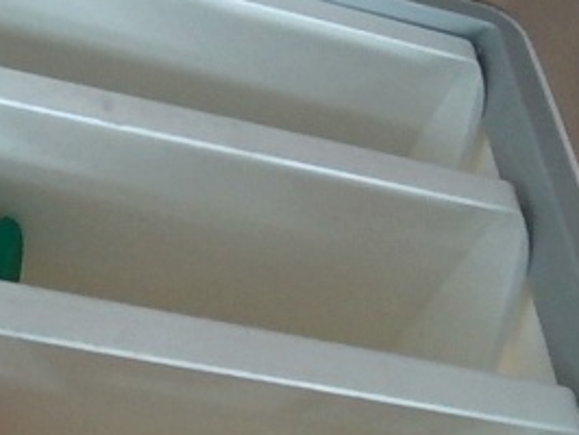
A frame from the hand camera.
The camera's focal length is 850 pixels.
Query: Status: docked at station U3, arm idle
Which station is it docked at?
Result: Station U3
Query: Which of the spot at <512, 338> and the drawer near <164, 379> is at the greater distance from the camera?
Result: spot at <512, 338>
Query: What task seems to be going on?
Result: Possibly placing or retrieving items in storage compartments
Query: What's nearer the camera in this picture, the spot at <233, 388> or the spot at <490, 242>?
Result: spot at <233, 388>
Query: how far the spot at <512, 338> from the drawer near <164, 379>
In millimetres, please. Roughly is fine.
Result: 104
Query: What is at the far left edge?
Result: It is a green object with a rounded end, mostly cut off by the frame.
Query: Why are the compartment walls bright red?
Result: They aren't red; they're whitish.
